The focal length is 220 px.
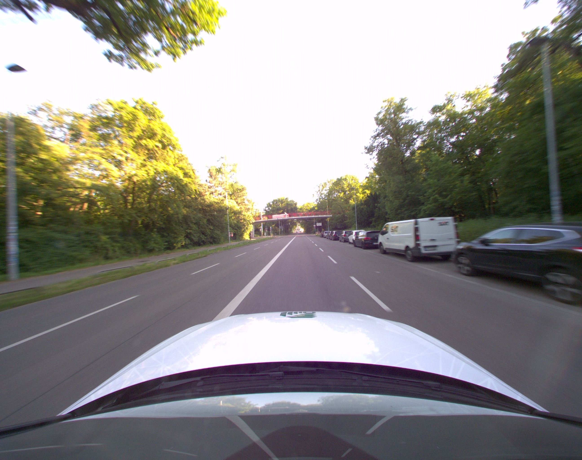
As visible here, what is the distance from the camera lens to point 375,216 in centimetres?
3341

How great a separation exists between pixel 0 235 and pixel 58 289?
601 centimetres

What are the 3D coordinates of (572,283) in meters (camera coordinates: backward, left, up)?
(-4.18, -5.32, -1.04)

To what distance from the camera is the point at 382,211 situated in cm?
3125

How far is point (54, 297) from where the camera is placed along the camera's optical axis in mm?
6486

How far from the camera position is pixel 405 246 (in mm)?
10488

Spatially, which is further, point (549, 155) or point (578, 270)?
point (549, 155)

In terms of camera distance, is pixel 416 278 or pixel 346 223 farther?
pixel 346 223

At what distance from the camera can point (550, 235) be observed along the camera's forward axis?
463cm

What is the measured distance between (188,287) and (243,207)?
45.4 metres

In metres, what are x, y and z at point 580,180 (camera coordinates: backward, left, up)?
(-11.14, -14.57, 2.41)

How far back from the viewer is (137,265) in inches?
467

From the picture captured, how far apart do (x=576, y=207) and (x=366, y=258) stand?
14497 millimetres

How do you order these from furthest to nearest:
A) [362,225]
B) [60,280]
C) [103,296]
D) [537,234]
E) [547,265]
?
[362,225] > [60,280] > [103,296] > [537,234] > [547,265]

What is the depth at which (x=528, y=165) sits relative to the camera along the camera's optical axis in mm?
11533

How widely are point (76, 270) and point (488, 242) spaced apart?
17466 millimetres

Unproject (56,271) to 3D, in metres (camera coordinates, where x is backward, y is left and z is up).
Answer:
(-10.42, 11.41, -2.01)

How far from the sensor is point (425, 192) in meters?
20.1

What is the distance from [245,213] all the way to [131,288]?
43501mm

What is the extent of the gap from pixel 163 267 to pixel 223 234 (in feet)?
67.6

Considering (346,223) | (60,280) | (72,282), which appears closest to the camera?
(72,282)

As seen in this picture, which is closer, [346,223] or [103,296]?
[103,296]

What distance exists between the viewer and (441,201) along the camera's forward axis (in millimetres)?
16665
